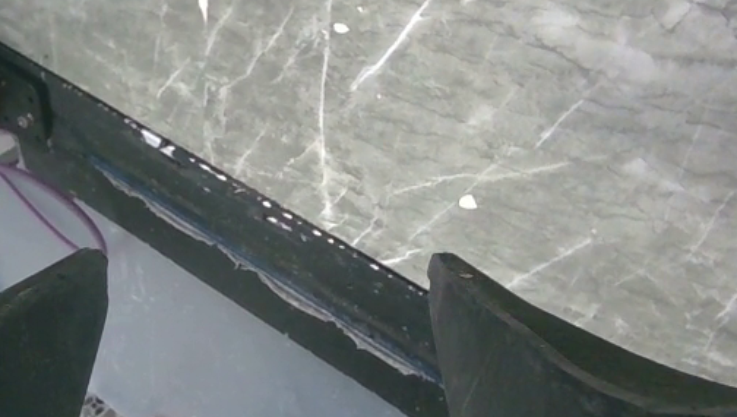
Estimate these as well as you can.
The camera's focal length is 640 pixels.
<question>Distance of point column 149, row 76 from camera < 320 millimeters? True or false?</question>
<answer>false</answer>
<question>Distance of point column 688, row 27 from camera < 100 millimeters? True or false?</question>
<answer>false</answer>
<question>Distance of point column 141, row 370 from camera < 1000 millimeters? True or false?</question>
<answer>true</answer>
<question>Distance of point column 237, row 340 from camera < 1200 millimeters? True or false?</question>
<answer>true</answer>
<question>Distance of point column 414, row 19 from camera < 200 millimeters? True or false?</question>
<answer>false</answer>
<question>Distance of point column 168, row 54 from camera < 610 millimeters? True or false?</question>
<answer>true</answer>
